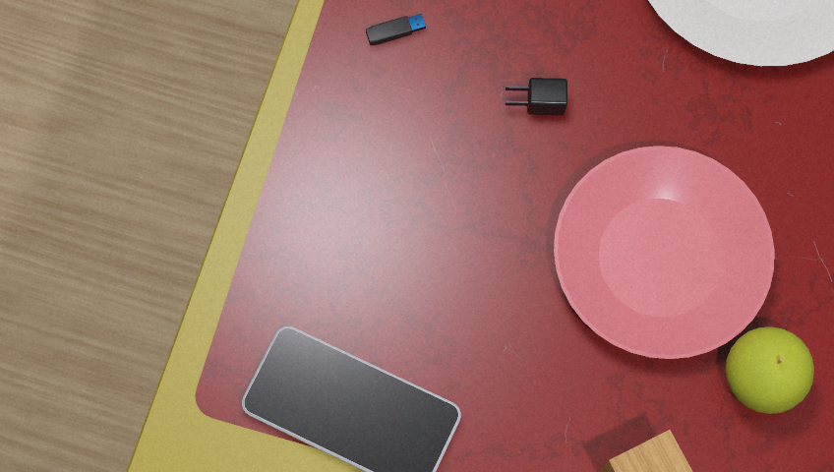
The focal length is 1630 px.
[INFO] the plug located at (543, 96) depth (centimeters): 128
[INFO] the plate located at (664, 252) depth (centimeters): 127
[INFO] the phone located at (349, 406) depth (centimeters): 123
[INFO] pixel (741, 18) depth (centimeters): 132
[INFO] pixel (217, 378) depth (centimeters): 124
[INFO] pixel (326, 224) depth (centimeters): 128
[INFO] pixel (781, 7) observed depth (centimeters): 133
[INFO] pixel (792, 189) camera distance (centimeters): 129
